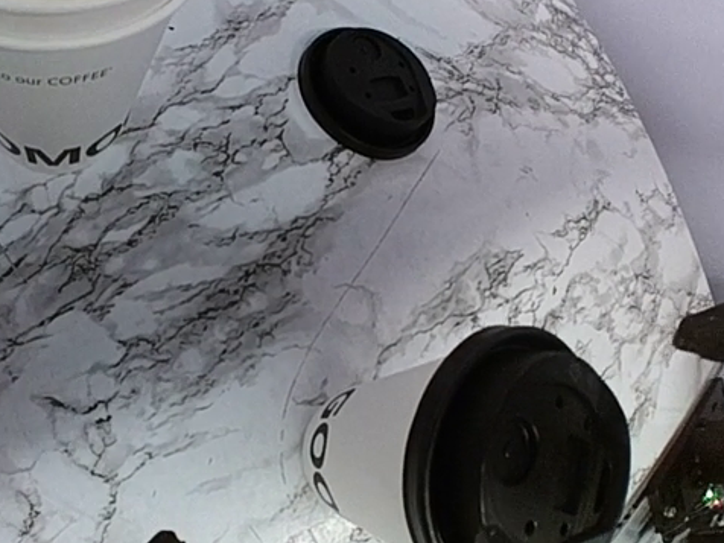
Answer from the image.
How do the spot at <295, 204> and the spot at <504, 151> compare, which is closer to the camera?
the spot at <295, 204>
Relative to the camera, is the spot at <382, 78> nearer than the spot at <542, 254>?
yes
Estimate how far from the lens the spot at <239, 344> is. Report lengths in cm.
~22.3 centimetres
Given the spot at <501, 309> and the spot at <101, 73>, return the one farther from the camera.
the spot at <501, 309>
If I drew a straight line from the spot at <101, 73> to the spot at <501, 309>, how long would it be, in cm?
~25.4 centimetres
How much distance lies between the spot at <239, 344> and the spot at <382, 78>, point to point, in cm?
~17.1 centimetres
How far is the spot at <504, 151> to the spot at <542, 254>, in cm?
~7.7 centimetres
